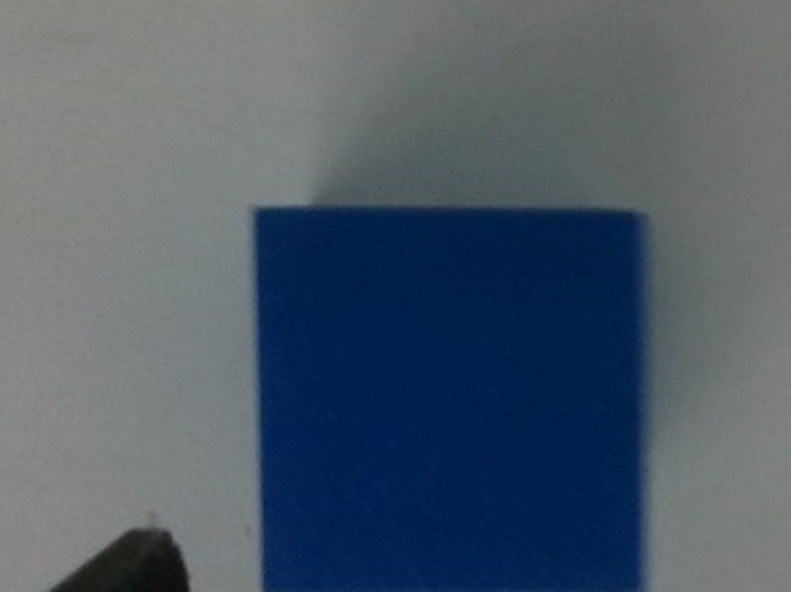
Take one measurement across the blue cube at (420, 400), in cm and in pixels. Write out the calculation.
Physical span ~ 4.8 cm
Edges: (259, 400), (641, 400)
Apparent span = 641 - 259 = 382 px
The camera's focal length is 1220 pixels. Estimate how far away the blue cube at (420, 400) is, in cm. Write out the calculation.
Depth = focal length * physical span / apparent span = 1220 * 4.8 / 382 = 15.3 cm
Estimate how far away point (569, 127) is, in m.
0.20
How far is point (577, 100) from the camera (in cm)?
20.4
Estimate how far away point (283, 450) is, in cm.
15.3
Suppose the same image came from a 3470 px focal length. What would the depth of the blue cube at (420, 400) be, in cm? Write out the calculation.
Depth = focal length * physical span / apparent span = 3470 * 4.8 / 382 = 43.6 cm
